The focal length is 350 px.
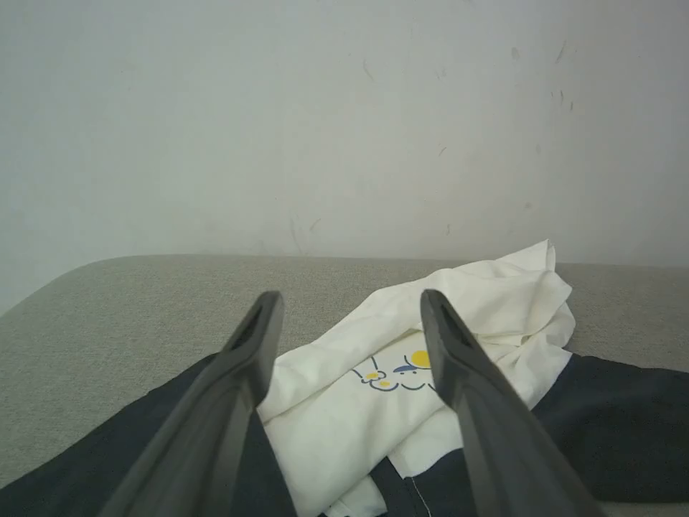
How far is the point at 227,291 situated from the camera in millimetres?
388

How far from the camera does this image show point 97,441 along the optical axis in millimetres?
225

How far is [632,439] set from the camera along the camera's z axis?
0.208 metres

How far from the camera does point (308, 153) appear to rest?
1.768 feet

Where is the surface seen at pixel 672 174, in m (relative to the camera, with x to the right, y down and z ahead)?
(0.519, -0.132, 0.513)

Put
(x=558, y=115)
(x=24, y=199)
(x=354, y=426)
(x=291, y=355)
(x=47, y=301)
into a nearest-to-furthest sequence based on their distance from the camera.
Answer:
(x=354, y=426)
(x=291, y=355)
(x=47, y=301)
(x=558, y=115)
(x=24, y=199)

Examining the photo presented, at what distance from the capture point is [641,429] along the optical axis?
21.3 centimetres

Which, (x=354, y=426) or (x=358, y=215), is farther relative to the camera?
(x=358, y=215)

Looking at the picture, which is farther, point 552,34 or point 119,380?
point 552,34

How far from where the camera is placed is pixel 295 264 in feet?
1.470

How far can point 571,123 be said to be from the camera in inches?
19.27

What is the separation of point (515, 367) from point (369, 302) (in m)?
0.128

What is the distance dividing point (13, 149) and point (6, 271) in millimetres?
257

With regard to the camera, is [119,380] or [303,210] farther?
[303,210]

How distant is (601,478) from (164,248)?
2.142 feet

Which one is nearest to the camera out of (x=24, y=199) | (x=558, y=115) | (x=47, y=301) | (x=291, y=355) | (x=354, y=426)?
(x=354, y=426)

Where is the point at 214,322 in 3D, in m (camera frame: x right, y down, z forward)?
(-0.120, 0.059, 0.336)

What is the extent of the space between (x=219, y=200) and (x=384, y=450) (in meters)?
0.484

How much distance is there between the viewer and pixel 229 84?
1.637 ft

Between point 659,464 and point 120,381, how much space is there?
0.368 metres

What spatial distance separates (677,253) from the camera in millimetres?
576

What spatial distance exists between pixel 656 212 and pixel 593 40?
0.304 m

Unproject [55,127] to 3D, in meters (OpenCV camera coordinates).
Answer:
(-0.439, -0.199, 0.538)
